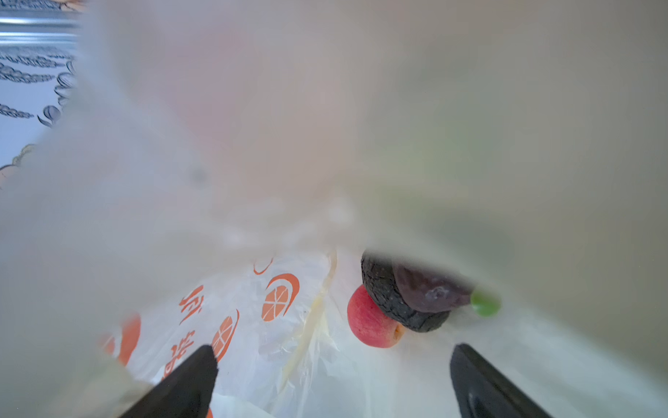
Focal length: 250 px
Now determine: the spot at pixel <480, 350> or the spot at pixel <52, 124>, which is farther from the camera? the spot at pixel <52, 124>
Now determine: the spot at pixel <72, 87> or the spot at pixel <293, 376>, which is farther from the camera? the spot at pixel <72, 87>
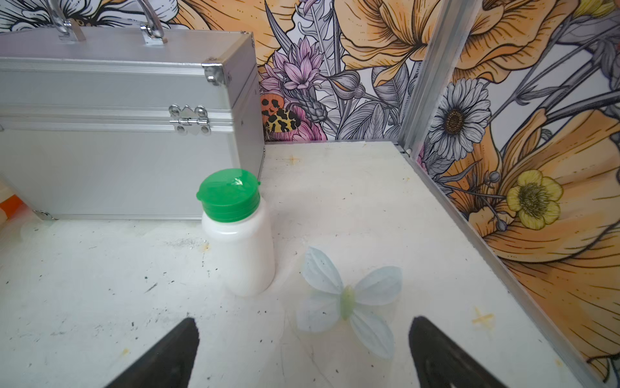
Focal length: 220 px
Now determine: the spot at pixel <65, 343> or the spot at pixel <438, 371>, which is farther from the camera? the spot at pixel <65, 343>
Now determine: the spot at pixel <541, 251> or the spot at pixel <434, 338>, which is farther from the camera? the spot at pixel <541, 251>
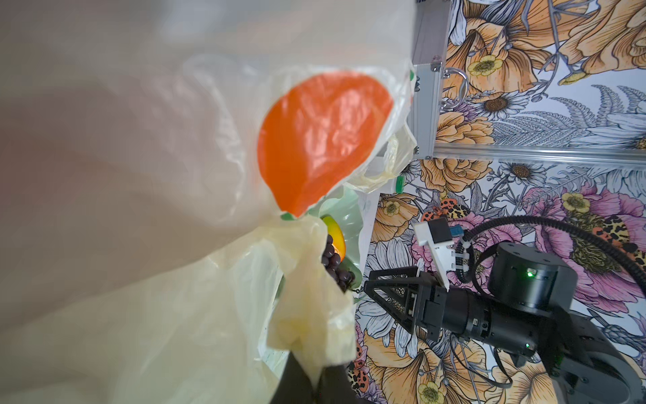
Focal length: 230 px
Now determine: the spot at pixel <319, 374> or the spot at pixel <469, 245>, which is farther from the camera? the spot at pixel <469, 245>
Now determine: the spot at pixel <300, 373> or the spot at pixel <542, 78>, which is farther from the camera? the spot at pixel <542, 78>
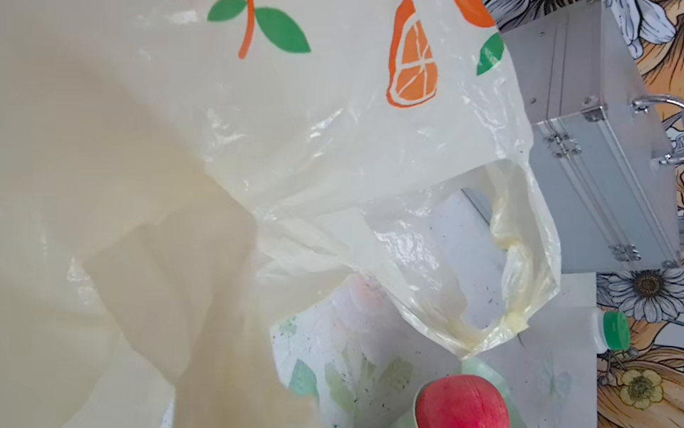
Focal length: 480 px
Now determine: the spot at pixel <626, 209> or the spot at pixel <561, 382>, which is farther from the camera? the spot at pixel <561, 382>
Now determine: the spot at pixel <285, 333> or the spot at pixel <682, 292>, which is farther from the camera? the spot at pixel <682, 292>
